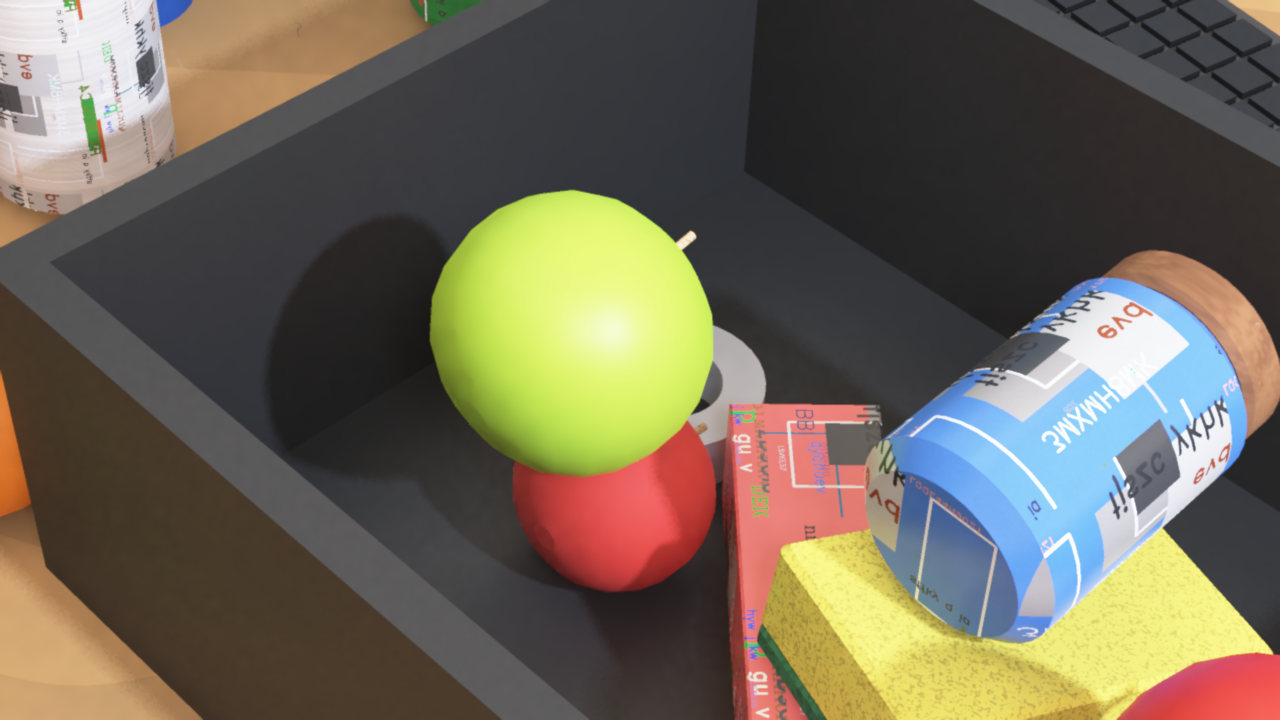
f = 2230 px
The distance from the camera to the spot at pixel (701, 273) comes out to 760 mm.
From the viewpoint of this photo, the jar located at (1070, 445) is 521 mm away.
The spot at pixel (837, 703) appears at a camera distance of 554 mm.
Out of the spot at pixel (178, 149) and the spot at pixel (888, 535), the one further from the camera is the spot at pixel (178, 149).
